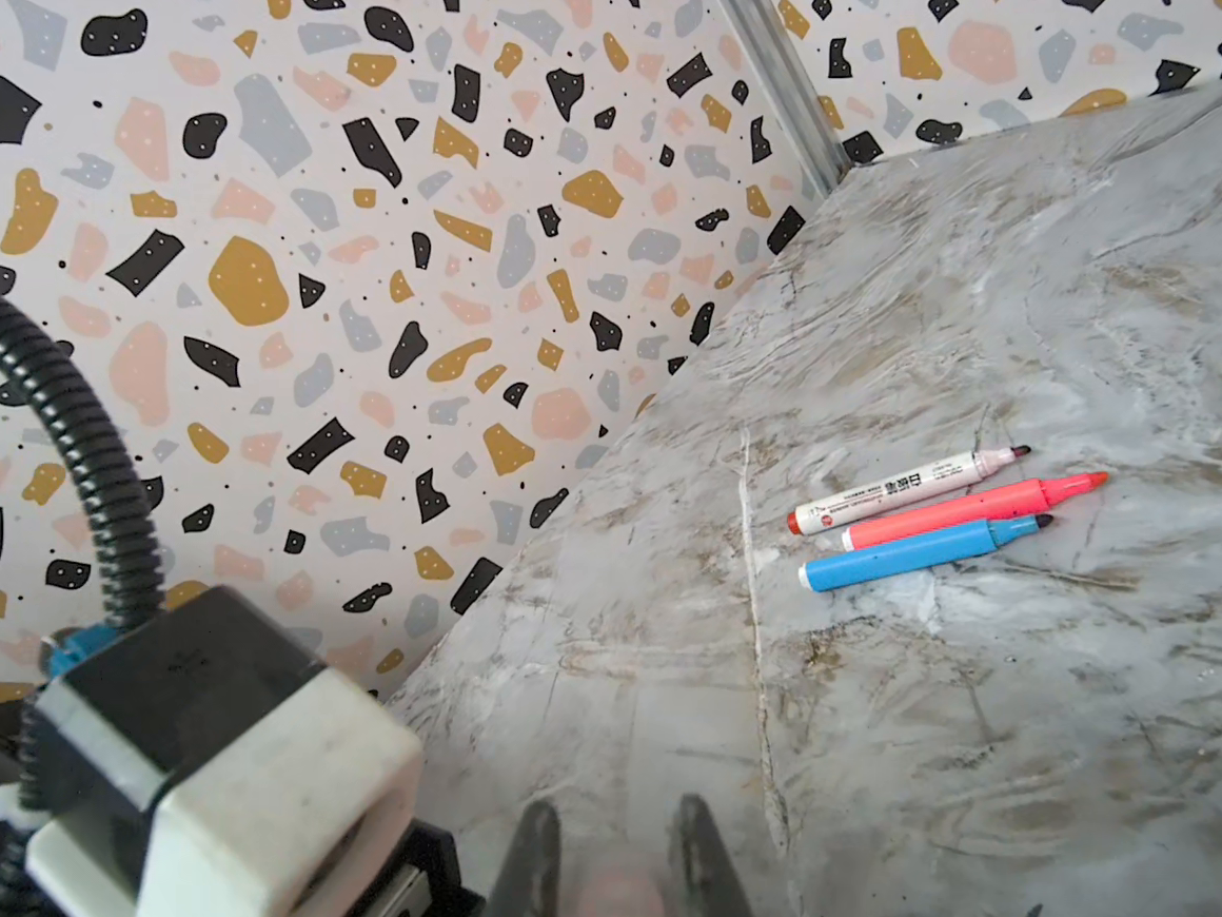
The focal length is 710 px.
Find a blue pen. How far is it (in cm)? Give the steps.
Location: (978, 537)
Edges: (801, 579), (1051, 521)
Apparent size = √((1051 − 801)² + (579 − 521)²) = 257 px
Real size ≈ 11.9 cm
Distance from the camera = focal length × real size ÷ apparent size = 710 × 11.9 ÷ 257 = 32.9 cm
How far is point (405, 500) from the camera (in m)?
0.65
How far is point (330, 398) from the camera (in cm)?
61.6
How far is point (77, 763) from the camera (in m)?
0.10
